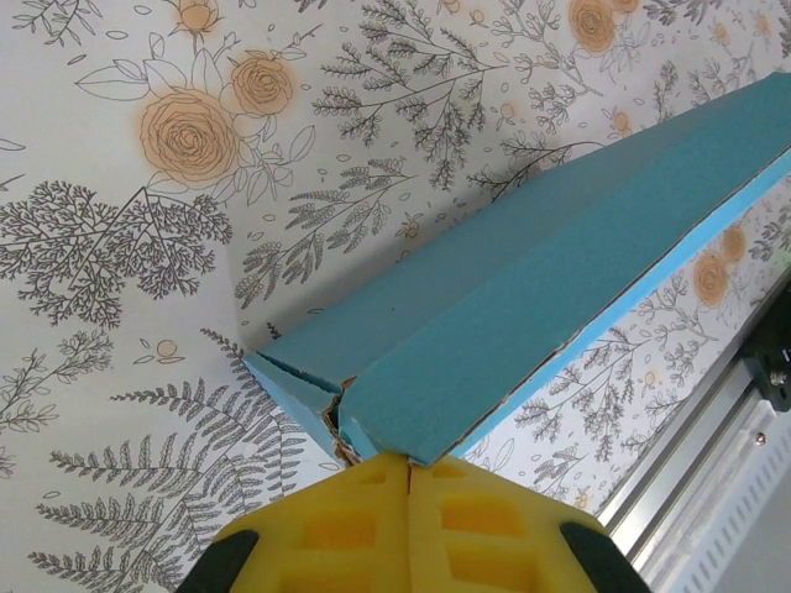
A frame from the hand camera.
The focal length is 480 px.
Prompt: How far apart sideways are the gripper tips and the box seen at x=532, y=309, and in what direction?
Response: Right: 3.1 centimeters

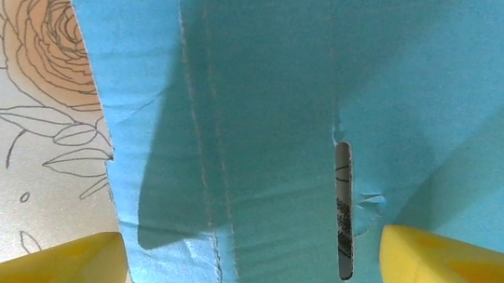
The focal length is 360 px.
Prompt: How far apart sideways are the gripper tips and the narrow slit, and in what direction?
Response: Right: 2.5 centimeters

